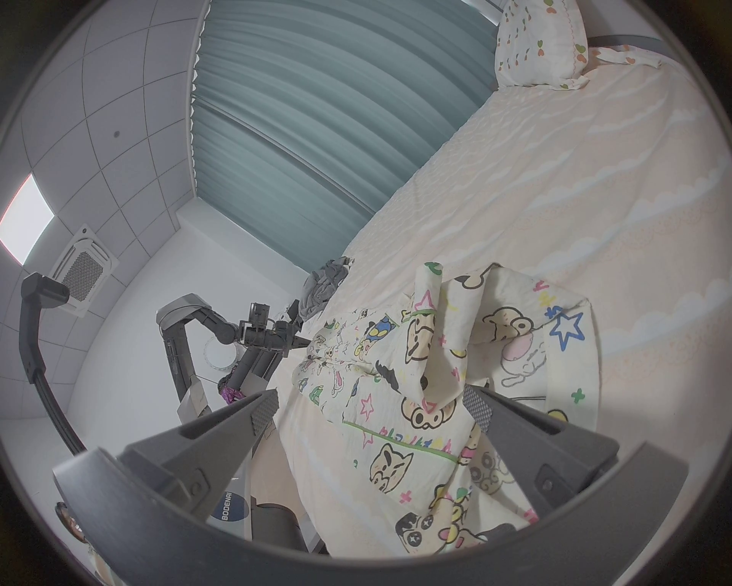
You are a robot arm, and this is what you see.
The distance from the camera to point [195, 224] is 2325 mm.
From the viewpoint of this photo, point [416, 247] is 374 mm away.
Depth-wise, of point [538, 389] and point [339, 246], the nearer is point [538, 389].
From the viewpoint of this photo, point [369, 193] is 1619 mm away.
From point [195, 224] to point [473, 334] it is 3626 mm.
